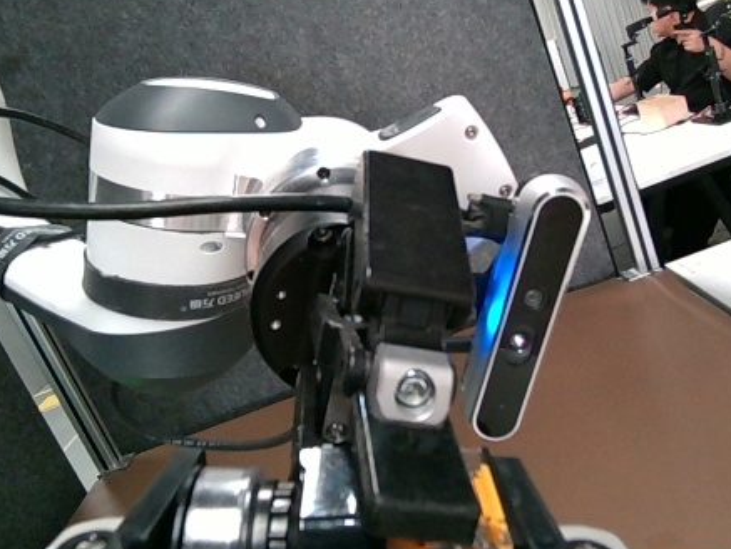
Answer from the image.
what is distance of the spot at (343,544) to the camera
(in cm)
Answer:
Approx. 12.2 cm.
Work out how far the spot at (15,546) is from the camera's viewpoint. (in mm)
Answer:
Approx. 1168 mm.
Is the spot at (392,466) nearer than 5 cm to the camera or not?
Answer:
Nope.
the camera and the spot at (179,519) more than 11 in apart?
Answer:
Nope.
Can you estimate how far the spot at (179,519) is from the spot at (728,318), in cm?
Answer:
Approx. 105.9 cm.
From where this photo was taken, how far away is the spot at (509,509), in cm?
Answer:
Approx. 13.0 cm.
